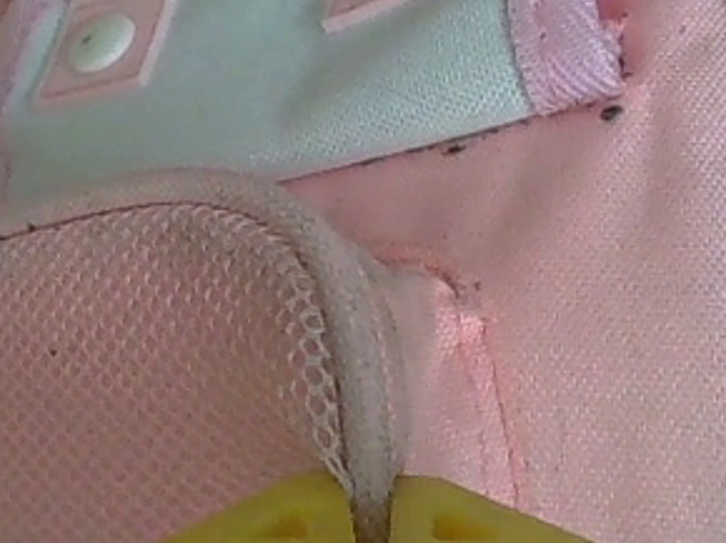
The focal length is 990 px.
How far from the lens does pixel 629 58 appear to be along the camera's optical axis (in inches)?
5.47

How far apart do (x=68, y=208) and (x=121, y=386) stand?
23 millimetres

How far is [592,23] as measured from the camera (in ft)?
0.46

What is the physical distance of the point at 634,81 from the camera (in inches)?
5.41

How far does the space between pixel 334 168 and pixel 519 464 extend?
5.2 centimetres

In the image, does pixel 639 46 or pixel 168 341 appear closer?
pixel 168 341

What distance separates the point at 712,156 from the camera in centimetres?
13.1

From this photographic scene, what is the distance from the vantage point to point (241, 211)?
0.11m

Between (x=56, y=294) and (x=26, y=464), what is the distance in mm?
21

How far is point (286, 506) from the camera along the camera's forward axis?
0.09m

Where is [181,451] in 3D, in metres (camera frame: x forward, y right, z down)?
(0.113, -0.020, 0.020)

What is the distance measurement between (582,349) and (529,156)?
0.03 m

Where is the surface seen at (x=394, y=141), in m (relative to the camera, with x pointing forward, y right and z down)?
(0.147, 0.005, -0.020)

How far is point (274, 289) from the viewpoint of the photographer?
106 mm

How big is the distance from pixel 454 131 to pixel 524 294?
0.03 m

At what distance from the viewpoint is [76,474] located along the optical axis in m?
0.12

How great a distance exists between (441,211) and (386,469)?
5.5 cm

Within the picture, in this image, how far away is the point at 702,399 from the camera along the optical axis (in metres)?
0.12

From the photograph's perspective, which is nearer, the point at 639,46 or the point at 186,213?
the point at 186,213

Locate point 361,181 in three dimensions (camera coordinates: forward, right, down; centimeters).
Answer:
(14.9, 0.0, -1.4)
